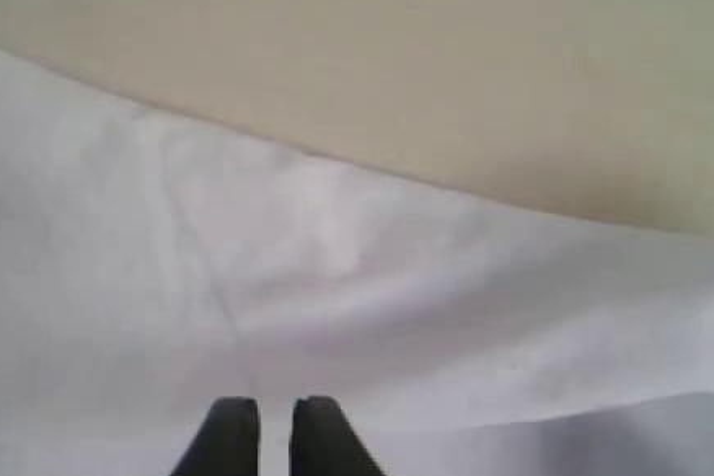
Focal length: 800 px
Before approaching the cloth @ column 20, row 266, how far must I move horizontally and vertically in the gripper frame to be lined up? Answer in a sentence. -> Move 0.073 m left and 0.021 m down.
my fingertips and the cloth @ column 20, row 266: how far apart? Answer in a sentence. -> It's 0.143 m.
